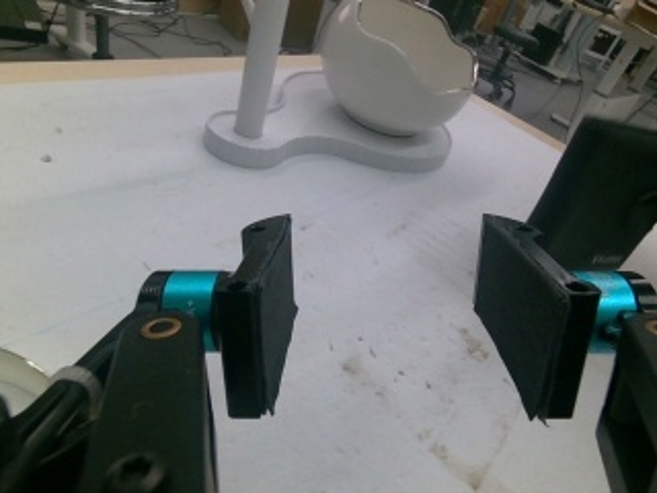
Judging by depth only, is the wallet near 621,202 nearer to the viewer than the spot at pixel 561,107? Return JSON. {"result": true}
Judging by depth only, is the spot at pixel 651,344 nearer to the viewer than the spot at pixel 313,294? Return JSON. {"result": true}
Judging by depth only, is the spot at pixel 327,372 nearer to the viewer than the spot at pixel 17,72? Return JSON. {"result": true}
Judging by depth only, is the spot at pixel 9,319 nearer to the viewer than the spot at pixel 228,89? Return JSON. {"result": true}
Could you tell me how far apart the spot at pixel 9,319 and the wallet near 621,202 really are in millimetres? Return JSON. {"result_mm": 317}
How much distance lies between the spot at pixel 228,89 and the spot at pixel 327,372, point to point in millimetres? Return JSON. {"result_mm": 294}
